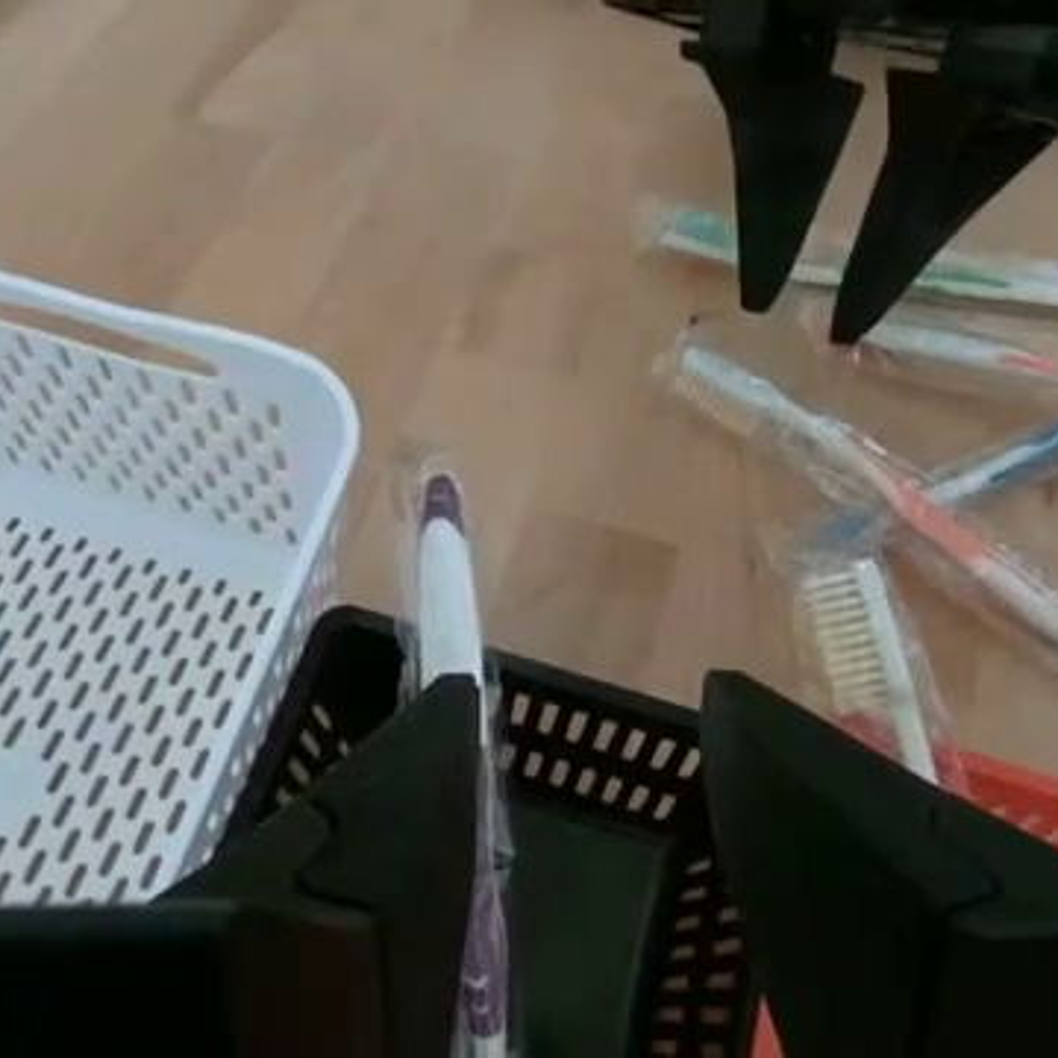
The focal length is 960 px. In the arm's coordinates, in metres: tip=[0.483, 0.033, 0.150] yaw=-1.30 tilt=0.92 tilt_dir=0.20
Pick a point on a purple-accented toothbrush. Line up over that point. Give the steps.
Purple-accented toothbrush: pixel (442, 574)
Where the gripper would land: (490, 937)
Gap right in the picture ≈ -0.016 m
Gap up in the picture ≈ 0.061 m
Picture right, in the arm's axes = (cos(yaw), sin(yaw)) = (cos(-1.30), sin(-1.30)) = (0.267, -0.964)
Picture up, in the arm's axes = (-sin(yaw), cos(yaw)) = (0.964, 0.267)
Move = gap right × picture right + gap up × picture up = -0.016 × (0.267, -0.964) + 0.061 × (0.964, 0.267) = (0.055, 0.032) m
Target = tip + move = (0.483, 0.033) + (0.055, 0.032) = (0.538, 0.065) m
Distance to move = √(0.055² + 0.032²) = 0.064 m
Already lined up (within 0.02 m)? 0.064 ≥ 0.02, so no
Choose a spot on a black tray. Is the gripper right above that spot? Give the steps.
Black tray: pixel (577, 765)
Where the gripper would land: (490, 937)
Gap right in the picture ≈ 0.020 m
Gap up in the picture ≈ 0.037 m
Picture right, in the arm's axes = (cos(yaw), sin(yaw)) = (cos(-1.30), sin(-1.30)) = (0.267, -0.964)
Picture up, in the arm's axes = (-sin(yaw), cos(yaw)) = (0.964, 0.267)
Move = gap right × picture right + gap up × picture up = 0.020 × (0.267, -0.964) + 0.037 × (0.964, 0.267) = (0.041, -0.009) m
Target = tip + move = (0.483, 0.033) + (0.041, -0.009) = (0.524, 0.024) m
Distance to move = √(0.041² + (-0.009)²) = 0.042 m
Lined up (within 0.02 m)? 0.042 ≥ 0.02, so no
